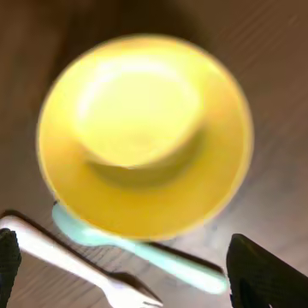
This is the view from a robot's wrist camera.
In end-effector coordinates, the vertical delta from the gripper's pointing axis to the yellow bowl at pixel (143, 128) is 6mm up.
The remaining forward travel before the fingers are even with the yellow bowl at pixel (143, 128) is 110mm.
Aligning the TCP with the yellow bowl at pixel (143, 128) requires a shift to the right.
